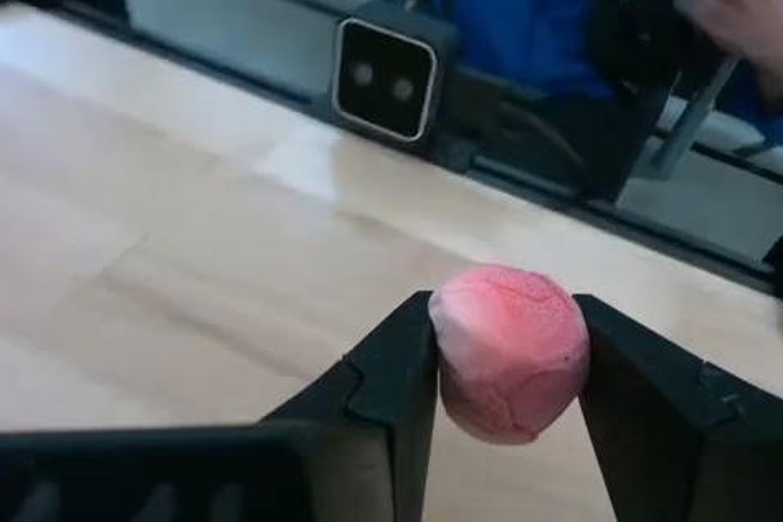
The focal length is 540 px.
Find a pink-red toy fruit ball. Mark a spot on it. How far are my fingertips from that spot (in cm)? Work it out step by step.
Where the fingertips would meet: pixel (513, 323), depth ~ 11.0 cm
Pink-red toy fruit ball: pixel (507, 351), depth ~ 8.5 cm
Forward = object depth - fingertip depth = 8.5 - 11.0 = -2.5 cm
Right of the fingertips ~ -0.3 cm
Down from the fingertips ~ 0.0 cm
Total distance = sqrt(forward**2 + right**2 + down**2) = sqrt((-2.5)**2 + (-0.3)**2 + 0.0**2) = 2.5 cm
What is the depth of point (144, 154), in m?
0.207
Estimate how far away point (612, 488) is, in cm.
8.6
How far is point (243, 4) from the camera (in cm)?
216.6
